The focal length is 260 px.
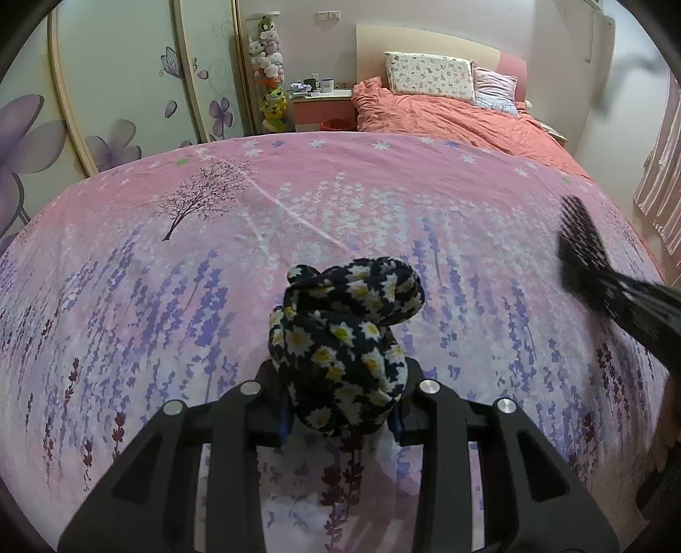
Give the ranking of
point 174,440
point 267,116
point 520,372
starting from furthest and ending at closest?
point 267,116 > point 520,372 > point 174,440

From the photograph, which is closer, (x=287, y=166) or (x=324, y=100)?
(x=287, y=166)

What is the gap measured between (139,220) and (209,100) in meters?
1.44

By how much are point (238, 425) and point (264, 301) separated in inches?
3.57

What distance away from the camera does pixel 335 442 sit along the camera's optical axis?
9.9cm

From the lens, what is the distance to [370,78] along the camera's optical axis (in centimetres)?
144.4

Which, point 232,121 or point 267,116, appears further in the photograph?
point 267,116

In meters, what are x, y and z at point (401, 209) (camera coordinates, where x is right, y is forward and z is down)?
(0.049, 0.199, -0.054)

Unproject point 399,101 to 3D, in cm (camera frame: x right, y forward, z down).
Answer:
(35.2, 125.4, -102.7)

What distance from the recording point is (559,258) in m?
0.17

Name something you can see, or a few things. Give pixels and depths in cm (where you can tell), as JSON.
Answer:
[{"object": "mesh mat", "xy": [581, 249]}, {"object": "pink flowered sheet", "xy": [212, 264], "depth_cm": 16.5}, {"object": "nightstand", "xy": [321, 108], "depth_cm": 150.4}]

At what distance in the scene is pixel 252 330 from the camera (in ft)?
0.44

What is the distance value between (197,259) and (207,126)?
4.765ft

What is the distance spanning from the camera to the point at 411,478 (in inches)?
3.43

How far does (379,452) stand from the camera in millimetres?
96

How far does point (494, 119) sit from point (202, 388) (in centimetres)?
189.1

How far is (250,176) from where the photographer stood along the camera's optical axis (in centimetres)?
23.7

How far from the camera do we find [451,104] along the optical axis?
1.33m
